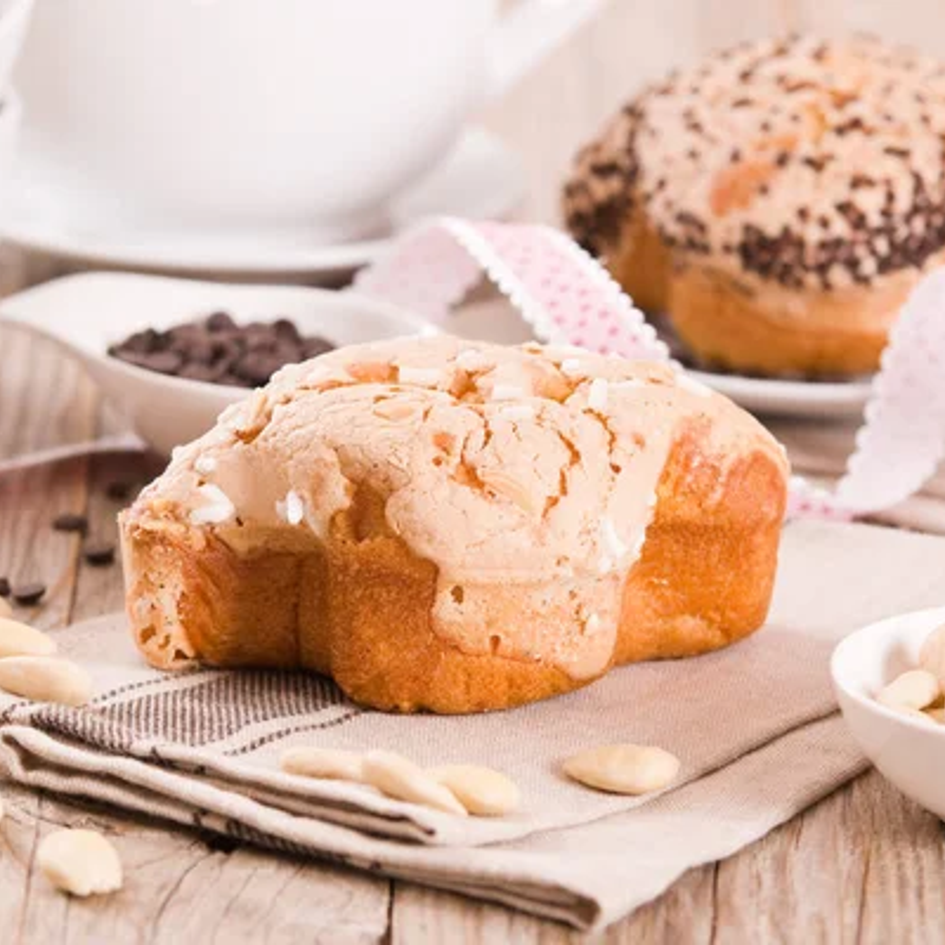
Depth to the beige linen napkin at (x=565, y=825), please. 0.674 m
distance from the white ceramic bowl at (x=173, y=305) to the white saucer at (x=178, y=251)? 0.076 m
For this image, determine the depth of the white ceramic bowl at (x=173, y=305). 0.896 m
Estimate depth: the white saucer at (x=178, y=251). 0.969 m
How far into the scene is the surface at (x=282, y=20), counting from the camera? 0.960 m
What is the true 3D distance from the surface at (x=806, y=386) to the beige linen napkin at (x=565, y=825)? 0.239 m
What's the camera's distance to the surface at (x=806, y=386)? 0.885 m
